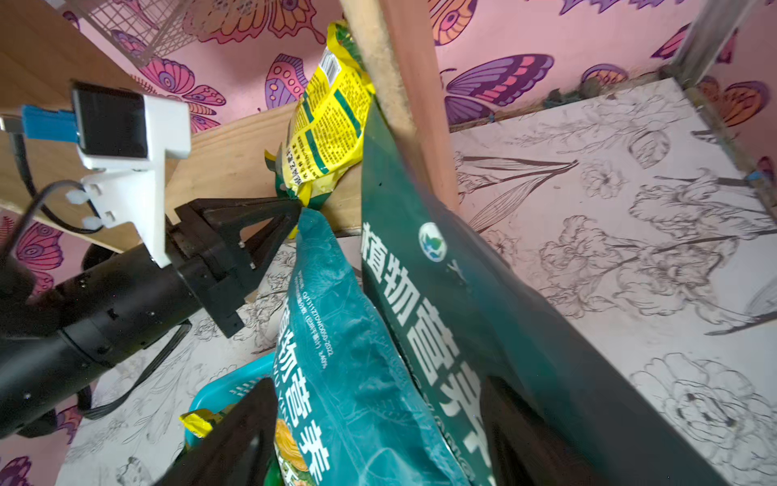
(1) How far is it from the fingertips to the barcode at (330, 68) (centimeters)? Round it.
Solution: My estimate: 21 centimeters.
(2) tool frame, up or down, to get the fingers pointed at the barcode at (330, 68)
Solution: For pointing at the barcode at (330, 68), the required vertical shift in the gripper's own frame is up.
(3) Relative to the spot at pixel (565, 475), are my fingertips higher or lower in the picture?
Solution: The fingertips are higher in the picture.
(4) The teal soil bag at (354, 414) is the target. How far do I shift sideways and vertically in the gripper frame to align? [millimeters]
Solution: Move 17 millimeters to the left and 67 millimeters down.
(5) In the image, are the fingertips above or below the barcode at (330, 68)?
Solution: In the image, the fingertips are below the barcode at (330, 68).
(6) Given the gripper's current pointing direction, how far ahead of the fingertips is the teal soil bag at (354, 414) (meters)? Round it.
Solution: Roughly 0.04 meters ahead of the tips.
